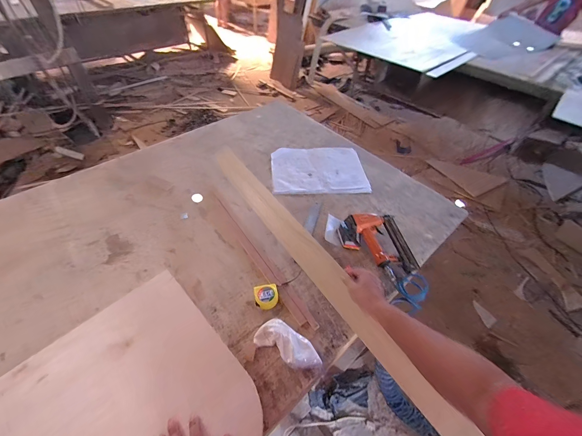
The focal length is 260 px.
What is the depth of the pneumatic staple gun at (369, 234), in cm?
85.8
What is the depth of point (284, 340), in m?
0.642
